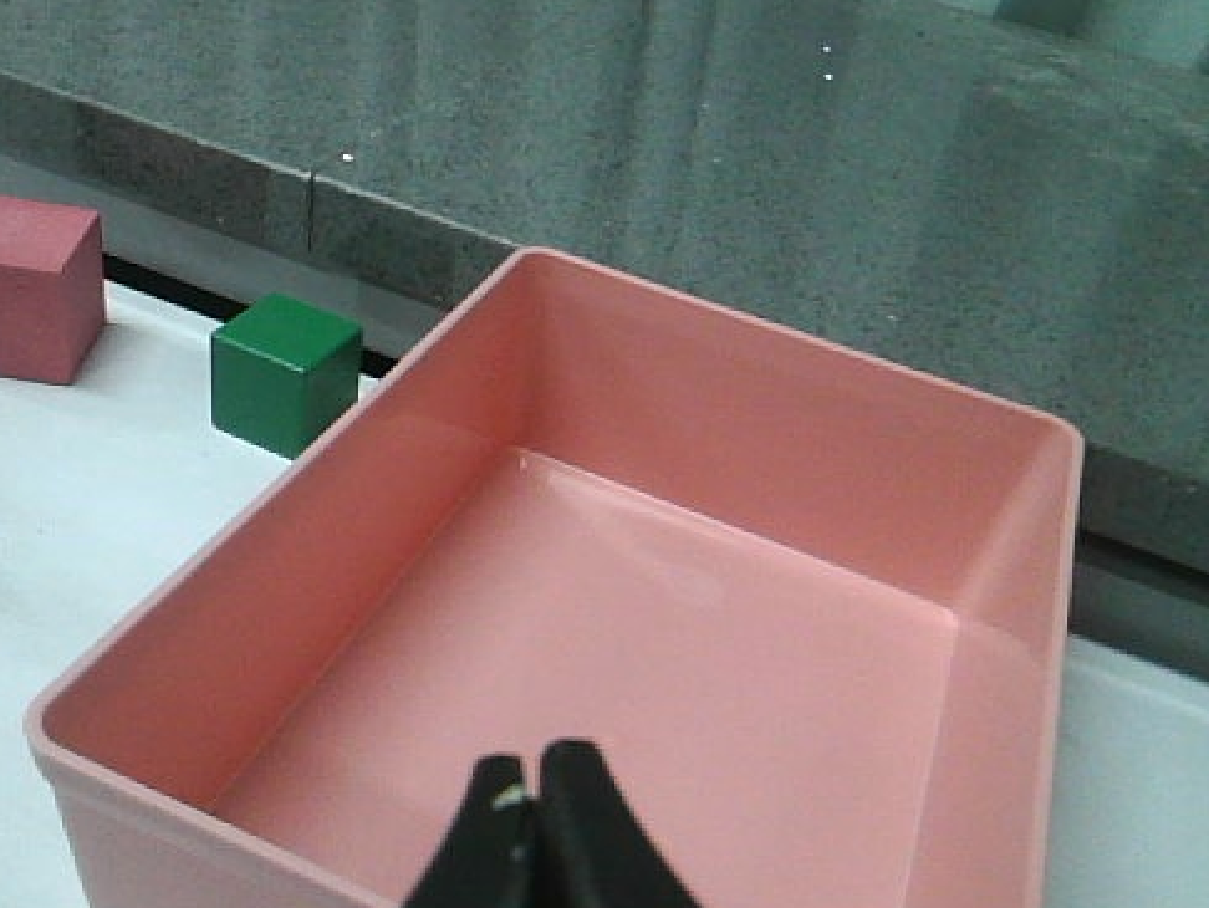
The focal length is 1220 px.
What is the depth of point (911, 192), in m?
0.678
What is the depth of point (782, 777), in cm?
44.6
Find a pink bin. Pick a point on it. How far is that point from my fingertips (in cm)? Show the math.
Where the fingertips would meet: at (558, 844), depth: about 11.7 cm
Pink bin: at (782, 439), depth: about 52.5 cm
Ahead = object depth - fingertip depth = 52.5 - 11.7 = 40.8 cm
Right of the fingertips: about 10.7 cm
Down from the fingertips: about -6.2 cm
Straight-line distance = sqrt(ahead^2 + right^2 + down^2) = sqrt(40.8^2 + 10.7^2 + (-6.2)^2) = 42.6 cm
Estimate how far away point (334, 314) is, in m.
0.604
